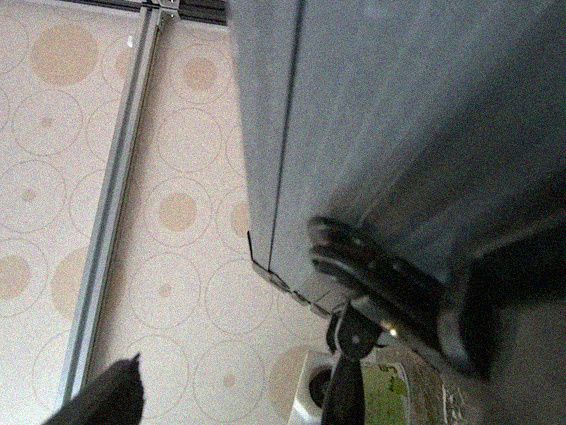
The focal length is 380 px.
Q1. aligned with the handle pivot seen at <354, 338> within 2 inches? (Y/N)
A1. Y

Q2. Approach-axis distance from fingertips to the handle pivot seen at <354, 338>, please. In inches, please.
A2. That'd be 1.4 inches.

